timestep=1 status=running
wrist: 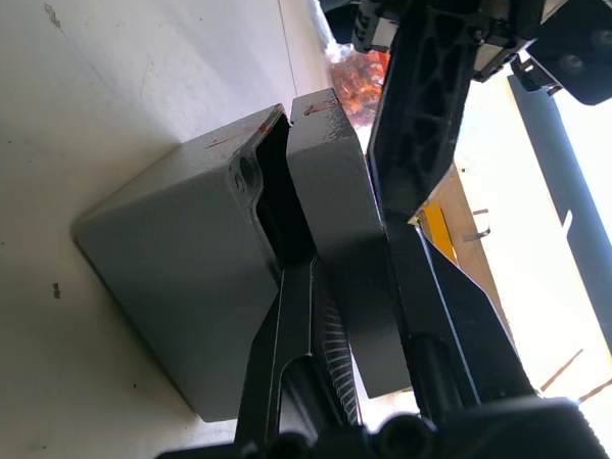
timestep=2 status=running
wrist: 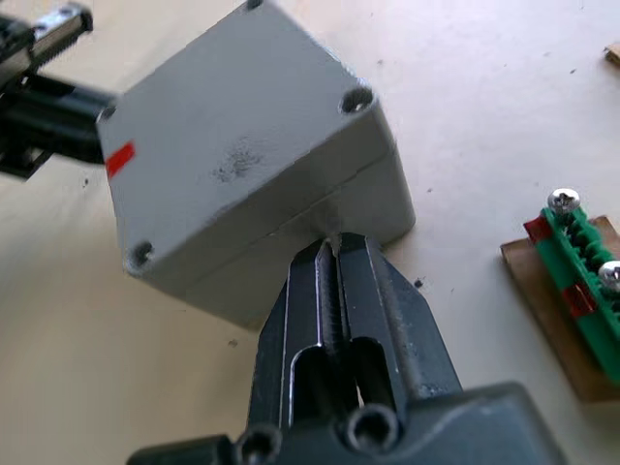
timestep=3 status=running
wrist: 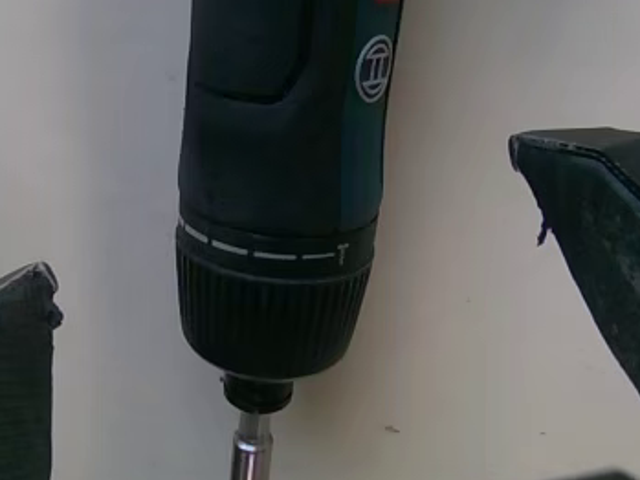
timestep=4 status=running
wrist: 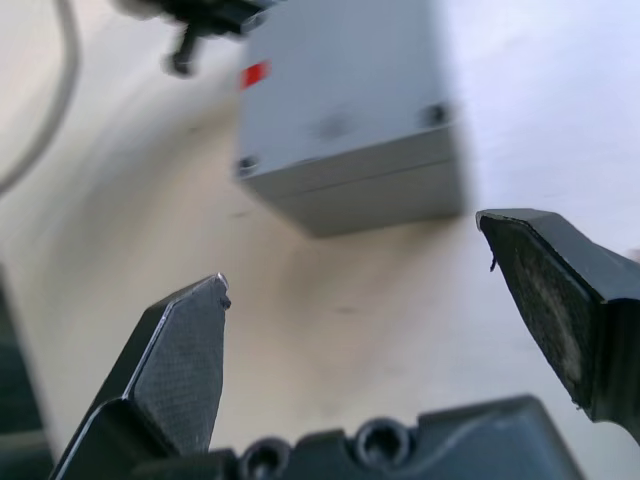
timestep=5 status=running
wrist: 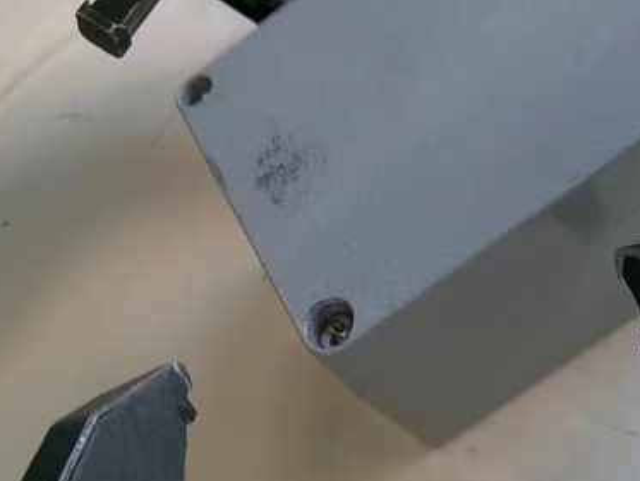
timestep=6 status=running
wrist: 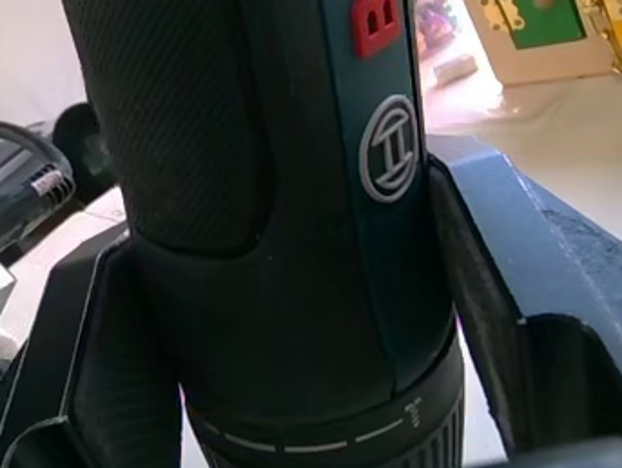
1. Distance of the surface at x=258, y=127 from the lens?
Roughly 0.061 m from the viewpoint.
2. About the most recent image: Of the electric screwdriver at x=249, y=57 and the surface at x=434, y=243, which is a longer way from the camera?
That's the surface at x=434, y=243.
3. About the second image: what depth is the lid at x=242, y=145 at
Its depth is about 0.089 m.
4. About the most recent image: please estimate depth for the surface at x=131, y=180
0.070 m or so.
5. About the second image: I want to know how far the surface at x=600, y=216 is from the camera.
Maybe 0.108 m.
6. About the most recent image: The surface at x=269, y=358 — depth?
It's about 0.076 m away.
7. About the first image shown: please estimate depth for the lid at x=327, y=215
Looks like 0.083 m.
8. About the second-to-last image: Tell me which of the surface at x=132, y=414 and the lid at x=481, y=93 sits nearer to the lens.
Pretty sure it's the surface at x=132, y=414.
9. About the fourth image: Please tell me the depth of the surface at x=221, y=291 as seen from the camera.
Close to 0.103 m.
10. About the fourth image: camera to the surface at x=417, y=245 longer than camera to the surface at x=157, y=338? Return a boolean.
true
